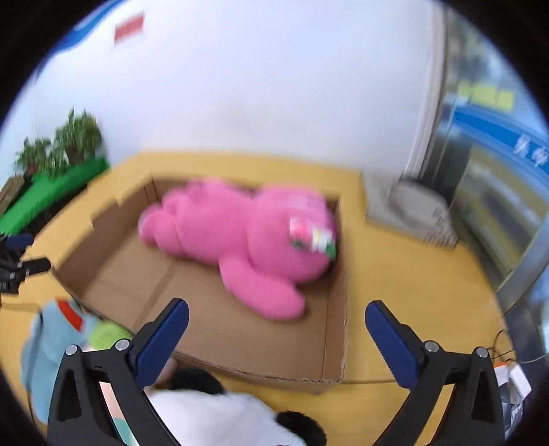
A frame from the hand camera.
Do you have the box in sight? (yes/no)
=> Yes
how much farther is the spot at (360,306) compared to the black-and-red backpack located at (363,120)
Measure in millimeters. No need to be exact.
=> I can't find the black-and-red backpack in this picture.
